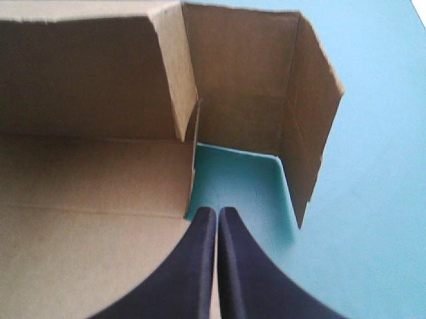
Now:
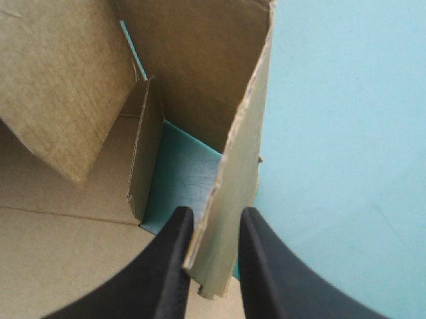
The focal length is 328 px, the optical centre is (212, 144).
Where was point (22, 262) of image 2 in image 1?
[90, 250]
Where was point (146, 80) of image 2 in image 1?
[196, 104]
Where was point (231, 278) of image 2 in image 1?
hidden
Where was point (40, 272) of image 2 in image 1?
[105, 257]
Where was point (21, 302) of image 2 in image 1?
[90, 281]
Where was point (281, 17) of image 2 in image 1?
hidden
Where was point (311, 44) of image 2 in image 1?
hidden
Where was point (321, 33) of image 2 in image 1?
hidden
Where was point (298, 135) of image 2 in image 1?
hidden
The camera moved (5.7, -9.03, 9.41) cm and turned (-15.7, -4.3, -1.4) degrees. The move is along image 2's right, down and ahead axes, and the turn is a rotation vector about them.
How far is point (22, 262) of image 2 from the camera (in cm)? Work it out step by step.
Match in image 1: (90, 250)
Lens distortion: small
Corrected for the turn = (90, 250) rotated by (15.7, 4.3, 1.4) degrees = (121, 153)
Shift in y = 153 − 262 = -109 px
Pixels from centre = 153 − 144 = 9 px
Depth = (focal length × move down − pixels from centre × move ahead) / shift = (328 × (-9.03) − 9 × 9.41) / (-109) = (-2961.84 − 84.69) / (-109) = -3046.53 / (-109) = 27.9 cm
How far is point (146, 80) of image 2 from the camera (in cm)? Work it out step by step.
Match in image 1: (196, 104)
Lens distortion: small
Corrected for the turn = (196, 104) rotated by (15.7, 4.3, 1.4) degrees = (223, 7)
Shift in x = 223 − 146 = 77 px
Pixels from centre = 223 − 212 = 11 px
Depth = (focal length × move right − pixels from centre × move ahead) / shift = (328 × 5.7 − 11 × 9.41) / 77 = (1869.6 − 103.51) / 77 = 1766.09 / 77 = 22.9 cm
